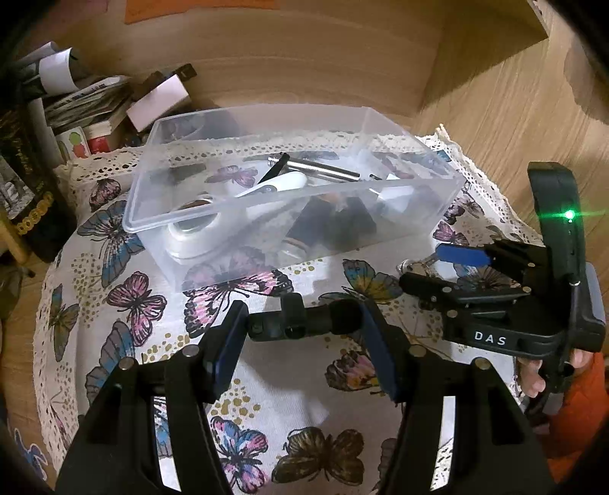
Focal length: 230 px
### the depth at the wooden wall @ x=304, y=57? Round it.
Approximately 10 inches.

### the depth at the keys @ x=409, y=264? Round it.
Approximately 8 inches.

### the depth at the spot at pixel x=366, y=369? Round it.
Approximately 5 inches.

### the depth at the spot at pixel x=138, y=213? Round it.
Approximately 4 inches.

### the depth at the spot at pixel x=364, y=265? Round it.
Approximately 7 inches.

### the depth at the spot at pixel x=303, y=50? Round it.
Approximately 10 inches.

